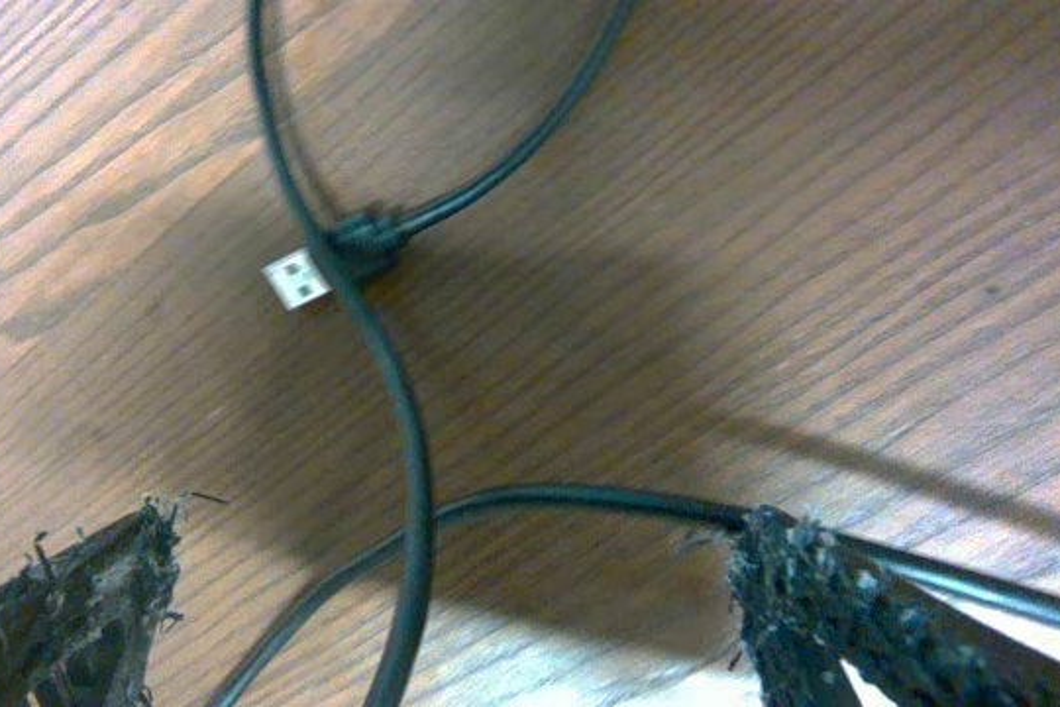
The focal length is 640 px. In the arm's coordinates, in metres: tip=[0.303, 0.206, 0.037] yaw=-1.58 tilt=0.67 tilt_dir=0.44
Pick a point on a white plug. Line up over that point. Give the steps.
White plug: at (295, 277)
Where the gripper would land: (512, 544)
Gap right in the picture ≈ -0.051 m
Gap up in the picture ≈ 0.063 m
Picture right, in the arm's axes = (cos(yaw), sin(yaw)) = (cos(-1.58), sin(-1.58)) = (-0.009, -1.000)
Picture up, in the arm's axes = (-sin(yaw), cos(yaw)) = (1.000, -0.009)
Move = gap right × picture right + gap up × picture up = -0.051 × (-0.009, -1.000) + 0.063 × (1.000, -0.009) = (0.063, 0.050) m
Goal = tip + move = (0.303, 0.206) + (0.063, 0.050) = (0.366, 0.256) m
Length of the move = √(0.063² + 0.050²) = 0.080 m
Lined up before moving (within 0.02 m)? 0.080 ≥ 0.02, so no
